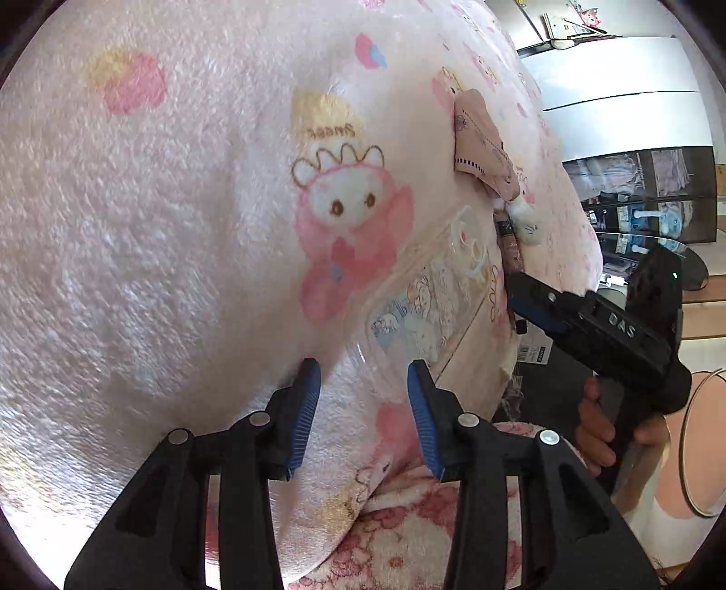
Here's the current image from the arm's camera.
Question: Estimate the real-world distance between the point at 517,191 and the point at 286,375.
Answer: About 11.0 inches apart.

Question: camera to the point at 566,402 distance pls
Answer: Roughly 8.7 inches from the viewpoint.

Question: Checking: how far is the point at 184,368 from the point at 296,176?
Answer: That's roughly 3.0 inches.

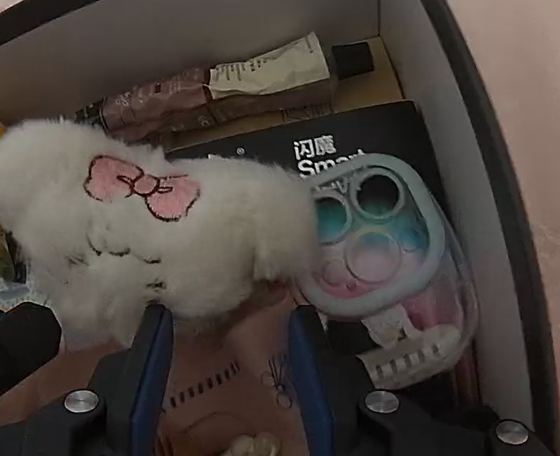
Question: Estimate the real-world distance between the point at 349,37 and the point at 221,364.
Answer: About 5.8 inches apart.

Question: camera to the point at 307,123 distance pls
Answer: Roughly 6.4 inches from the viewpoint.

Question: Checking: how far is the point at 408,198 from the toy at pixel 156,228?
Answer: That's roughly 3.2 inches.

